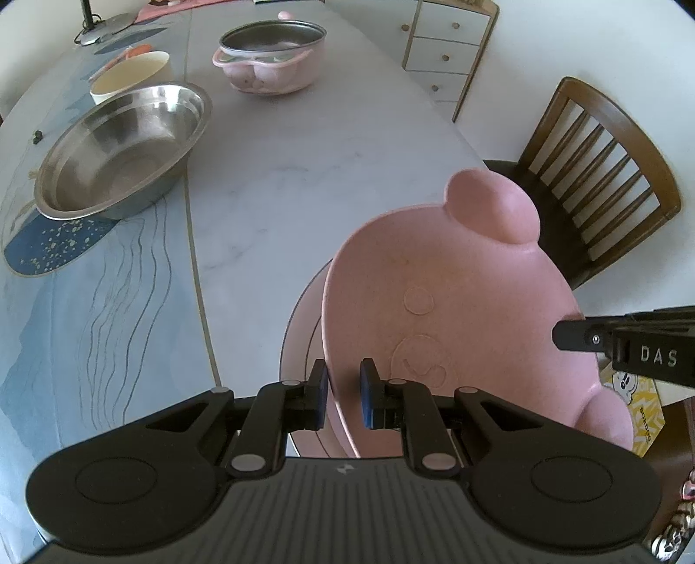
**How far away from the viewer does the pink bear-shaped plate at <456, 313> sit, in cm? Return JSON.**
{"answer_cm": 19.1}

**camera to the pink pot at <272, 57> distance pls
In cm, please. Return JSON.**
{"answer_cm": 26.4}

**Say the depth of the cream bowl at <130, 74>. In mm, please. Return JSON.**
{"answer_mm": 295}

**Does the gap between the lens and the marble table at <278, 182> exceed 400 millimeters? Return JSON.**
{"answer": false}

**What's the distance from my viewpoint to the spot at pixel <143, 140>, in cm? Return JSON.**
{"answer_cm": 28.4}

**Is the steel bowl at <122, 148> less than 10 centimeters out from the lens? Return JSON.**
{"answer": false}

